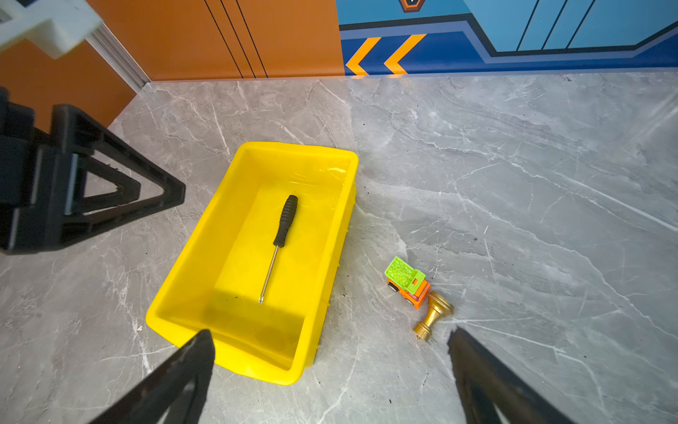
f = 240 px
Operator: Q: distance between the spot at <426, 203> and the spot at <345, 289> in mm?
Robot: They're about 157 millimeters apart.
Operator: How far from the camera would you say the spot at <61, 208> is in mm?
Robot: It's 113 millimeters away.
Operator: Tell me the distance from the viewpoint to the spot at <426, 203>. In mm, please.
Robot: I'd say 332 millimeters.
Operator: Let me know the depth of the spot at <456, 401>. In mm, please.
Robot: It's about 228 millimeters away.
